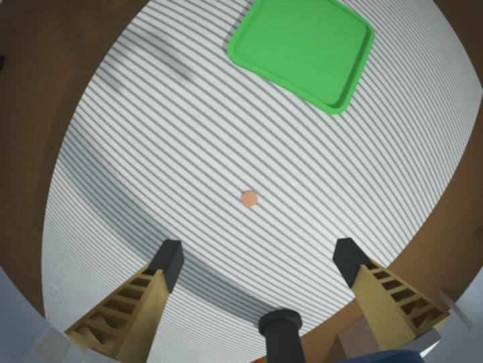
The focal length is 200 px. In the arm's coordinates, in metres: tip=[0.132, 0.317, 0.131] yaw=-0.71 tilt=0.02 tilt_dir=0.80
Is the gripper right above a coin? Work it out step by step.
Coin: pixel (249, 198)
Where the gripper would land: (250, 179)
Gap right in the picture ≈ -0.001 m
Gap up in the picture ≈ -0.025 m
Picture right, in the arm's axes = (cos(yaw), sin(yaw)) = (cos(-0.71), sin(-0.71)) = (0.758, -0.652)
Picture up, in the arm's axes = (-sin(yaw), cos(yaw)) = (0.652, 0.758)
Move = gap right × picture right + gap up × picture up = -0.001 × (0.758, -0.652) + (-0.025) × (0.652, 0.758) = (-0.017, -0.018) m
New position = tip + move = (0.132, 0.317) + (-0.017, -0.018) = (0.115, 0.299) m
Length of the move = √((-0.017)² + (-0.018)²) = 0.025 m
Lined up (within 0.02 m)? 0.025 ≥ 0.02, so no
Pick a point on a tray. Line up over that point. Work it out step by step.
Tray: pixel (305, 48)
Where the gripper would land: (250, 179)
Gap right in the picture ≈ 0.072 m
Gap up in the picture ≈ 0.177 m
Picture right, in the arm's axes = (cos(yaw), sin(yaw)) = (cos(-0.71), sin(-0.71)) = (0.758, -0.652)
Picture up, in the arm's axes = (-sin(yaw), cos(yaw)) = (0.652, 0.758)
Move = gap right × picture right + gap up × picture up = 0.072 × (0.758, -0.652) + 0.177 × (0.652, 0.758) = (0.170, 0.087) m
New position = tip + move = (0.132, 0.317) + (0.170, 0.087) = (0.302, 0.404) m
Length of the move = √(0.170² + 0.087²) = 0.191 m
Lined up already (within 0.02 m)? 0.191 ≥ 0.02, so no
